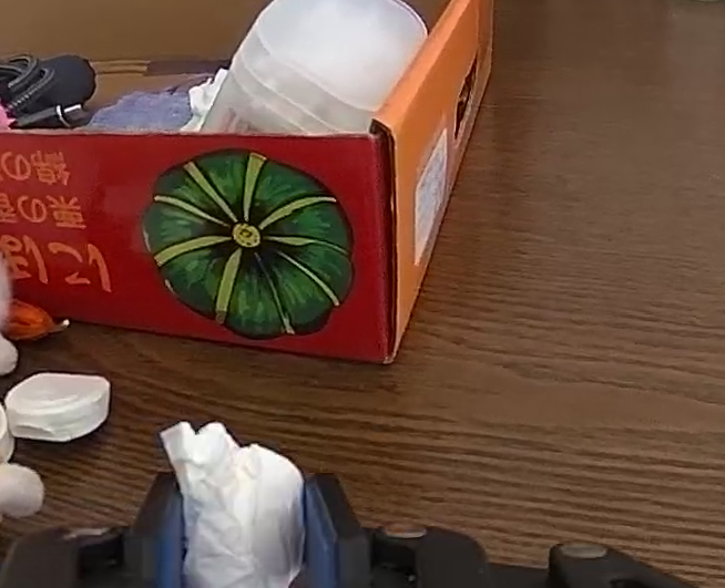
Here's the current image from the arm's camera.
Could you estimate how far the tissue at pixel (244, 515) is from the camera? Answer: Estimated at 13.3 centimeters.
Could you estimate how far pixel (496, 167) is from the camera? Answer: Estimated at 32.6 centimeters.
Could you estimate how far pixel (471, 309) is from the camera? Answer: Estimated at 25.2 centimeters.
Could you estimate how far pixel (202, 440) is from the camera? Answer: Estimated at 14.0 centimeters.
